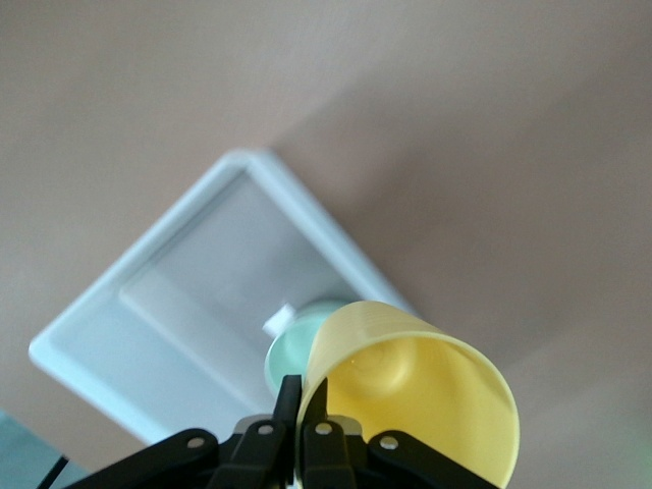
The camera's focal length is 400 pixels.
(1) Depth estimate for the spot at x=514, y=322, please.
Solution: 0.409 m
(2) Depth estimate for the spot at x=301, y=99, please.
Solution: 0.331 m
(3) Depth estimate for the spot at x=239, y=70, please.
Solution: 0.323 m
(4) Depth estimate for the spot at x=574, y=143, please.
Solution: 0.339 m
